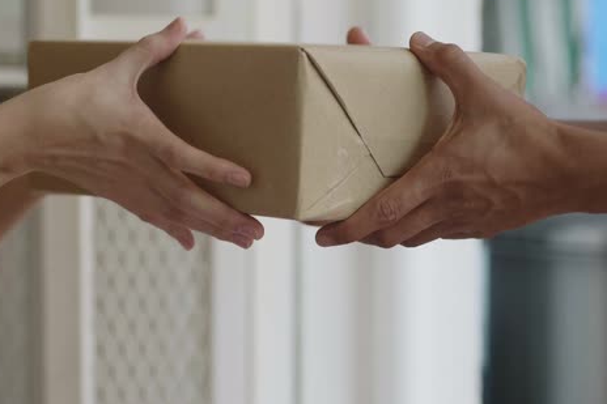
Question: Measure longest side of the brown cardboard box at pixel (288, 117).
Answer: 13.4 inches

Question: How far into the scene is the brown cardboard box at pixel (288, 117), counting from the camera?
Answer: 45.5 inches

